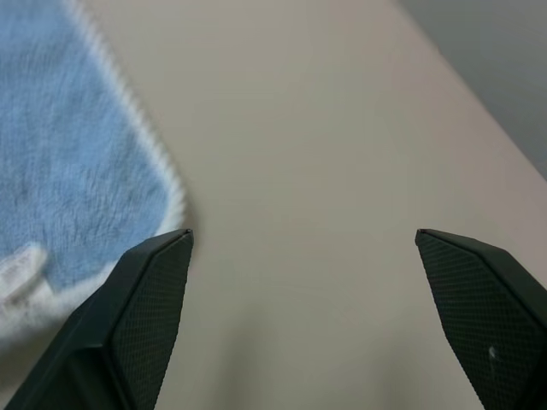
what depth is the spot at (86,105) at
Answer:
roughly 17.1 cm
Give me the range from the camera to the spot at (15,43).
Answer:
roughly 17.2 cm
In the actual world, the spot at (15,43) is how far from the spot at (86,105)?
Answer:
roughly 4.9 cm
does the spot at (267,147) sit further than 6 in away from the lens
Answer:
yep
